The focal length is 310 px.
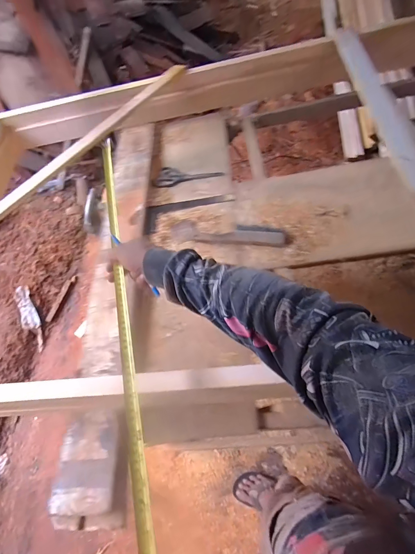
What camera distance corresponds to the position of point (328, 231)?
2.480 ft

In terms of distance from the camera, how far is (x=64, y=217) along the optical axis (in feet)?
6.93

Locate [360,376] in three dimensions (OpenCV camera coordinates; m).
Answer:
(0.115, 0.074, 0.236)

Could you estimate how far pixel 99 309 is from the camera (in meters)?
0.73

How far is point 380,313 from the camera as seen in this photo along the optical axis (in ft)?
4.68

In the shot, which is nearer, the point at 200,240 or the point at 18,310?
the point at 200,240

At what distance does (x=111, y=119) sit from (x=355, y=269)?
1.23 m

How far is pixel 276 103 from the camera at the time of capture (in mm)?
2556

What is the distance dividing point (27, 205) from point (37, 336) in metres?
0.95

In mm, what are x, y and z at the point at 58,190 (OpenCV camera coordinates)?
(-1030, -595, 2170)

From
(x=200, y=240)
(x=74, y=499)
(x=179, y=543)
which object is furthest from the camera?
(x=179, y=543)

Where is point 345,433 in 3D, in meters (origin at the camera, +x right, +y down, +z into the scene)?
(0.107, 0.120, 0.242)

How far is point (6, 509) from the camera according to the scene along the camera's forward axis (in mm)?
1331

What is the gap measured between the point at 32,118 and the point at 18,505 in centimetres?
155.9

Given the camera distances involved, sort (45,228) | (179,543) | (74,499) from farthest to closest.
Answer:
(45,228) > (179,543) > (74,499)

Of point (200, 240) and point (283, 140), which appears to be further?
point (283, 140)

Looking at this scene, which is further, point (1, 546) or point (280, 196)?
point (1, 546)

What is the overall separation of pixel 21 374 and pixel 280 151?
2144mm

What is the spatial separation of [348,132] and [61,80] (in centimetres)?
196.8

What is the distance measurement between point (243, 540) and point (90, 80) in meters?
2.85

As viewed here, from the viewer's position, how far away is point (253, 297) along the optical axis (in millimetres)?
349

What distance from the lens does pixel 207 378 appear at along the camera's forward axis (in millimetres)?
477

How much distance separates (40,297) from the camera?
1.83 m
